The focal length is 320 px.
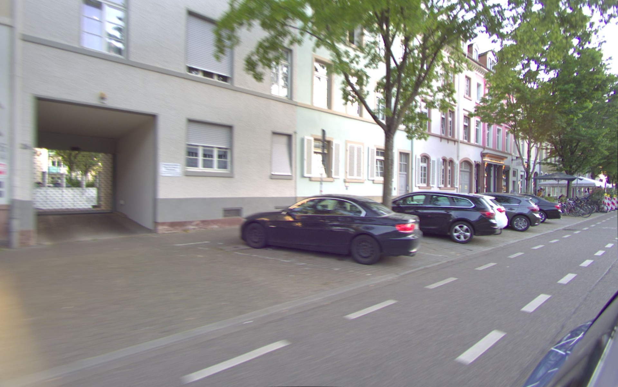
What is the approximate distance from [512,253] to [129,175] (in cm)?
1302

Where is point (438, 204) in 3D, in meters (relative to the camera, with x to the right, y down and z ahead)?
(4.20, 0.46, 10.06)

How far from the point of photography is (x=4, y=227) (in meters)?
7.30

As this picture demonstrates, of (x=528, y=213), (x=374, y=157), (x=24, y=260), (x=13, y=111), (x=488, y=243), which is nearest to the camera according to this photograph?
(x=24, y=260)

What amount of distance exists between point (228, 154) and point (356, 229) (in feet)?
20.4

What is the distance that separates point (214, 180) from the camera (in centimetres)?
1066

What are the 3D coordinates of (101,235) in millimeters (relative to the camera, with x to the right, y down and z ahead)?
(-5546, 1209, 8727)

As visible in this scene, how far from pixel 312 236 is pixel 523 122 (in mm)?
17494

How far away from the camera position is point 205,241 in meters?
8.39

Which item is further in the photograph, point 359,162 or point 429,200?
point 359,162

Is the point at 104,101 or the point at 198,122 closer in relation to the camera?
the point at 104,101

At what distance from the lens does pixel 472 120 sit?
23.9 m

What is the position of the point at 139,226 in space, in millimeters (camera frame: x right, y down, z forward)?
(-5482, 1181, 10622)

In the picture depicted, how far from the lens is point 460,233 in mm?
9739

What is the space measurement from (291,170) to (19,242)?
831 cm

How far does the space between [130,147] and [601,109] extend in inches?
1319

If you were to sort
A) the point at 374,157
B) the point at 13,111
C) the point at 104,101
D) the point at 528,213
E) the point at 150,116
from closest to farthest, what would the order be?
1. the point at 13,111
2. the point at 104,101
3. the point at 150,116
4. the point at 528,213
5. the point at 374,157

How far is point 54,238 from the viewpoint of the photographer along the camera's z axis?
819 centimetres

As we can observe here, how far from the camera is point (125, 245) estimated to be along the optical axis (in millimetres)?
7727

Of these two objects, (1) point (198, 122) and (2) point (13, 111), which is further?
(1) point (198, 122)

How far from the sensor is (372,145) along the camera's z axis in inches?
629

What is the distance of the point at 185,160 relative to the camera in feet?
33.3

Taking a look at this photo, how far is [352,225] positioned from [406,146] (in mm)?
12642
